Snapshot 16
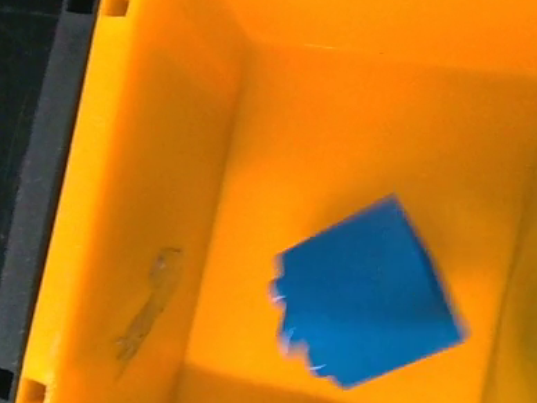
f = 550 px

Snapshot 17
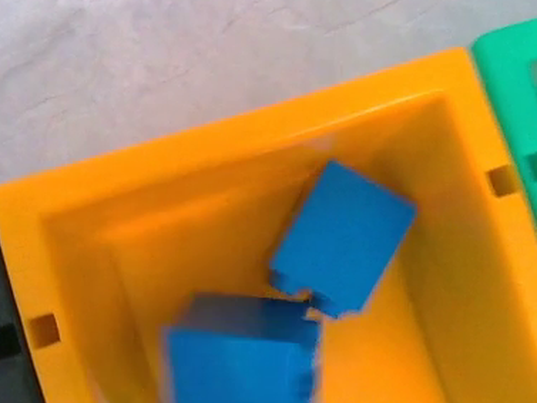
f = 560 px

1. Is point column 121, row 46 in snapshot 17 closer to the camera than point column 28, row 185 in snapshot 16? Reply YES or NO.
NO.
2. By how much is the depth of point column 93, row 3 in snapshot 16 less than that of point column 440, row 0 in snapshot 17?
4 inches.
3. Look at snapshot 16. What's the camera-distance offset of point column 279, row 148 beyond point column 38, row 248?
Around 3 inches.
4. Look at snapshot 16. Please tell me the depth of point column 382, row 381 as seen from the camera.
Around 7 inches.
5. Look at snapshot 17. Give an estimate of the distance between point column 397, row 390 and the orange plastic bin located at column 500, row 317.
Around 3 inches.
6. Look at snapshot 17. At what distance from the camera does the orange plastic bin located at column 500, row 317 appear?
Around 6 inches.
